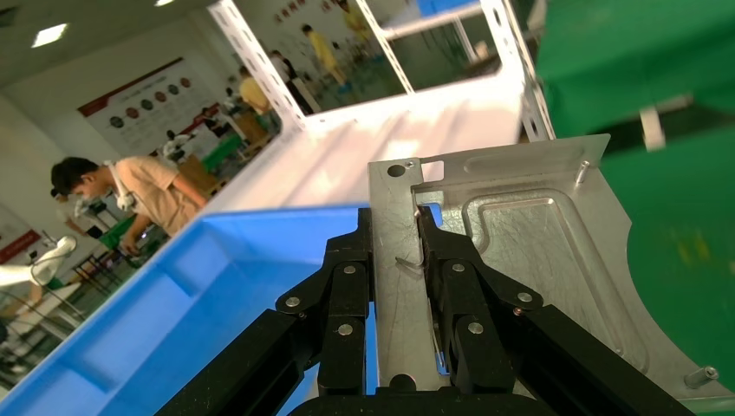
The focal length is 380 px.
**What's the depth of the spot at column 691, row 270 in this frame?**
Estimated at 48.2 cm.

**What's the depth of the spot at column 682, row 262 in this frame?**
Estimated at 49.7 cm.

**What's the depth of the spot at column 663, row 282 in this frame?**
Estimated at 49.1 cm.

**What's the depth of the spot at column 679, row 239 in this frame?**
Estimated at 52.3 cm.

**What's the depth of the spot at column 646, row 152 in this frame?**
Estimated at 67.6 cm.

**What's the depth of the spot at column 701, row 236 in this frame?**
Estimated at 51.1 cm.

